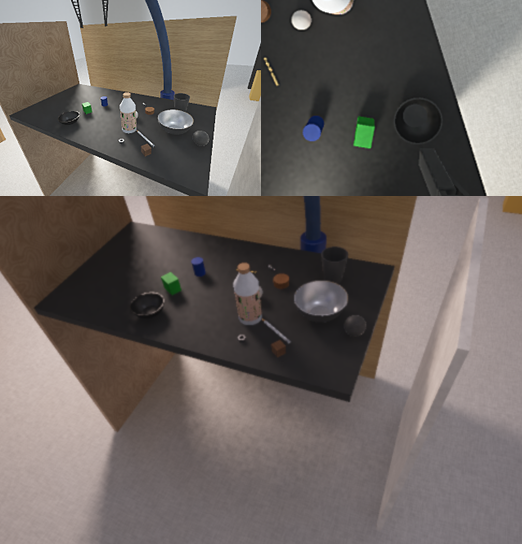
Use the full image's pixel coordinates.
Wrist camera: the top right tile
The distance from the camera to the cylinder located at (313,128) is five hundred twenty-nine millimetres.
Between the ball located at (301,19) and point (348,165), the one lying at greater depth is point (348,165).
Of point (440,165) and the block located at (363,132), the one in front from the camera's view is point (440,165).
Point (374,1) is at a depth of five hundred ten millimetres.
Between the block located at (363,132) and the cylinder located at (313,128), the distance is one hundred six millimetres.
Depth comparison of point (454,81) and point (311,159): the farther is point (454,81).
